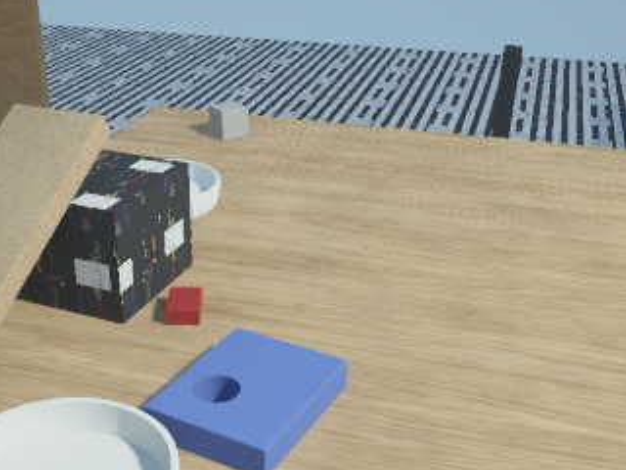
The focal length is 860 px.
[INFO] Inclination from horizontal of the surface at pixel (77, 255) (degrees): 90
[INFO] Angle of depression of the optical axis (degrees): 24
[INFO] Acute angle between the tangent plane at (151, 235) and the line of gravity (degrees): 0
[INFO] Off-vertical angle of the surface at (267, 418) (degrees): 90
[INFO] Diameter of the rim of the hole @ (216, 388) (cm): 2.7
